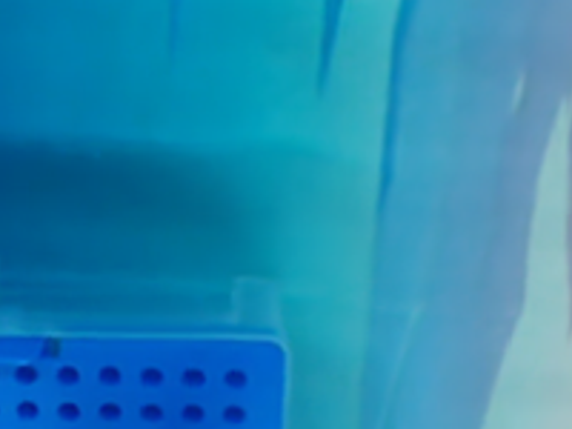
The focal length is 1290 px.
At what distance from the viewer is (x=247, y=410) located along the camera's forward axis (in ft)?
0.812

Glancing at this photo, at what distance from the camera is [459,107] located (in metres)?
0.294

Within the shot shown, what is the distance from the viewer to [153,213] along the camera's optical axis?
0.976 ft

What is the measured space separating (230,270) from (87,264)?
1.33 inches

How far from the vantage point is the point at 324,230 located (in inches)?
11.87

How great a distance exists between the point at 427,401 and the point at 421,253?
0.039 metres

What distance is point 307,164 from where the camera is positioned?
0.296 m

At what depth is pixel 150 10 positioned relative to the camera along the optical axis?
28.1 cm

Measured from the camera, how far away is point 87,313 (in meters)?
0.288

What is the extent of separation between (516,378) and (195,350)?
0.345 ft

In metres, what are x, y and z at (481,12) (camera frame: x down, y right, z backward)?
(-0.043, 0.042, -0.286)

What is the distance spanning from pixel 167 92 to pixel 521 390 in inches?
4.45

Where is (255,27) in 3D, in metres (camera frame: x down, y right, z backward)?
(-0.041, -0.007, -0.284)

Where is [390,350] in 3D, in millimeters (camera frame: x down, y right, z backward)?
(33, 25, -313)

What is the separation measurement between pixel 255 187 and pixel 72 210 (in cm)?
4.3

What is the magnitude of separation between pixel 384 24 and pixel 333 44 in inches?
0.46

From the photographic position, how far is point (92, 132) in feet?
0.952

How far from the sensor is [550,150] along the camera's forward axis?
11.75 inches
